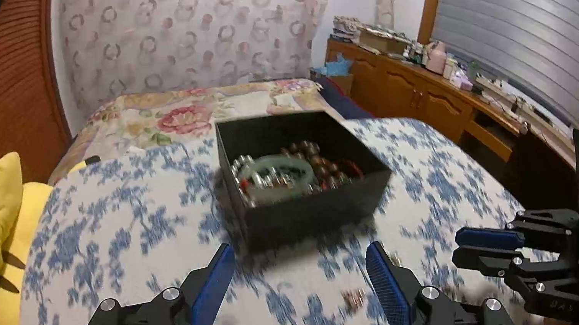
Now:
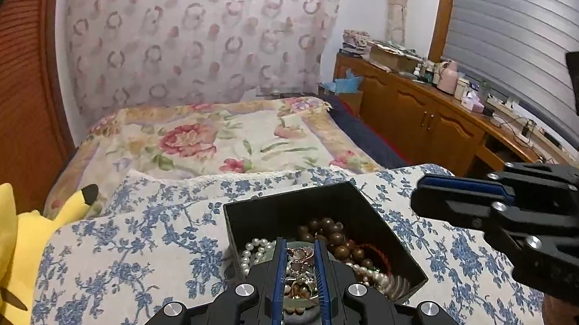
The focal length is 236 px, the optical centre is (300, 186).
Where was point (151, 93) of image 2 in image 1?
[147, 83]
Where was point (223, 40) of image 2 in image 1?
[216, 29]
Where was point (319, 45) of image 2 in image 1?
[310, 31]
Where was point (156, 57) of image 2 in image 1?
[150, 48]
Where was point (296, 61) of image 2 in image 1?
[288, 47]
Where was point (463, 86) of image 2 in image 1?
[451, 65]
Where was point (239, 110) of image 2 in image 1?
[232, 92]
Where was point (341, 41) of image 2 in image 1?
[331, 26]
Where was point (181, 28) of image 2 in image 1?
[174, 19]
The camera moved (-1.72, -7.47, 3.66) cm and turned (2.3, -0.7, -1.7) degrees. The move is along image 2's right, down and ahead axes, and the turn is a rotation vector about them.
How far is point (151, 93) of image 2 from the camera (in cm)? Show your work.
Same point in image 1: (147, 83)
Lens distortion: too large to triangulate
Depth: about 151.5 cm
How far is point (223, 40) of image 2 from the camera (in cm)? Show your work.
Same point in image 1: (216, 29)
Lens distortion: too large to triangulate
Depth: about 152.2 cm
